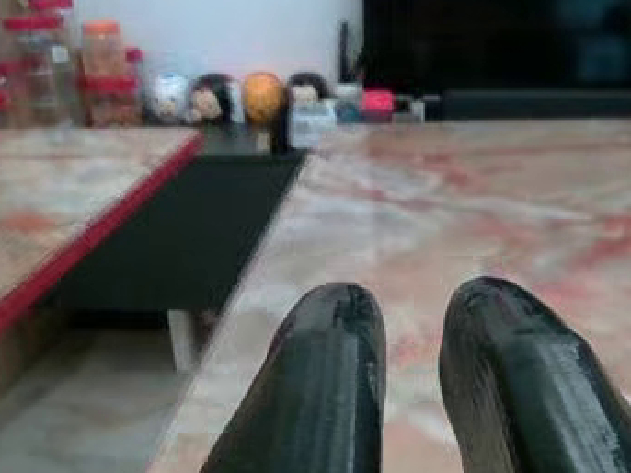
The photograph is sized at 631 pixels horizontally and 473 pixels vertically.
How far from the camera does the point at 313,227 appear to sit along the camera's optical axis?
0.604 m

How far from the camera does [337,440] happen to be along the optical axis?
64 mm

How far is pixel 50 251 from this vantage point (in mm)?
585

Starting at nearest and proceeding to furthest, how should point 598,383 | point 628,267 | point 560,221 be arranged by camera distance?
point 598,383 → point 628,267 → point 560,221

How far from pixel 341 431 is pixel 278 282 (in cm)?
43.9

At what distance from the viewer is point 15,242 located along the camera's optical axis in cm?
61.1

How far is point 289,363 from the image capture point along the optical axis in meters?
0.077

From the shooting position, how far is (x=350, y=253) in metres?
0.547

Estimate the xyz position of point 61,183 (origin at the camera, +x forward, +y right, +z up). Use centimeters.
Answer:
(78.8, -26.1, 5.4)

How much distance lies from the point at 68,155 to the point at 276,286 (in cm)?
50.5

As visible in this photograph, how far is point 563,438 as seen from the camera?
0.206ft

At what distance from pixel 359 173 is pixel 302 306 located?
2.165 ft

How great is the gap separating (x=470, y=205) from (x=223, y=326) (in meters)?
0.276

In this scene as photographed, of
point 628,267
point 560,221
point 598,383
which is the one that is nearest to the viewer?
point 598,383

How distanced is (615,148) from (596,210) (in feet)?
0.764

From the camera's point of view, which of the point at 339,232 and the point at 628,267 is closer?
the point at 628,267

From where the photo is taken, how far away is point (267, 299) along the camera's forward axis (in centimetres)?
47.9

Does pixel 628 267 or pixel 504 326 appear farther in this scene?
pixel 628 267

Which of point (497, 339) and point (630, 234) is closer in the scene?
point (497, 339)

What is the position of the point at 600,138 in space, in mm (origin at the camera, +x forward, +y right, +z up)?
(843, 327, 112)

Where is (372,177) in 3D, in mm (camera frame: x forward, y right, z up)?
(732, 55, 57)

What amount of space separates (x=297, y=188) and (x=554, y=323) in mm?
635

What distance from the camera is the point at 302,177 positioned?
74.6 centimetres
